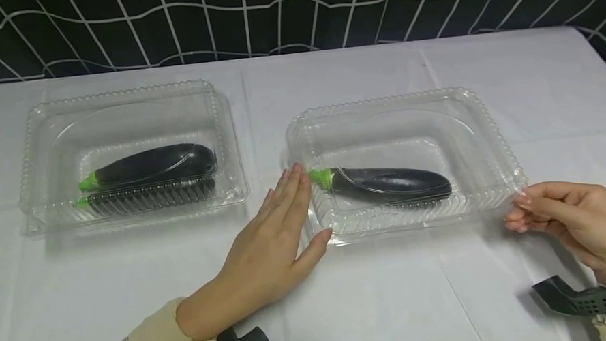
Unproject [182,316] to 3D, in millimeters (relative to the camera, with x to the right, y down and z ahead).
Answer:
(-105, 141, 292)

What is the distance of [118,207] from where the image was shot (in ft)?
1.25

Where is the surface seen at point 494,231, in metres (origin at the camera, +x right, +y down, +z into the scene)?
(0.220, 0.079, 0.421)

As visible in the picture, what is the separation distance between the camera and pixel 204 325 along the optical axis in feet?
0.94

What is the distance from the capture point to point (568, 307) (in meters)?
0.34

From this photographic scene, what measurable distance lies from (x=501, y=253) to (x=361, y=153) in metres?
0.21

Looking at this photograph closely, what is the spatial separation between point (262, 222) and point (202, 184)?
10.8cm

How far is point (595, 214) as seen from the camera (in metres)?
0.34

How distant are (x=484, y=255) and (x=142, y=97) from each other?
0.43 meters

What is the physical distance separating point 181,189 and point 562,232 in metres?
0.41

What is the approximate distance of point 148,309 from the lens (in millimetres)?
353

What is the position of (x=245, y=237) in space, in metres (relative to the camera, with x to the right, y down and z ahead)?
(-0.056, 0.072, 0.336)

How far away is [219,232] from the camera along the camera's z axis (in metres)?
0.40

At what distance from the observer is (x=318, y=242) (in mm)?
327

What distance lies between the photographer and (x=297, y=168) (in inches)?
14.61

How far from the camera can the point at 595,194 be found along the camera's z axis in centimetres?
35.5
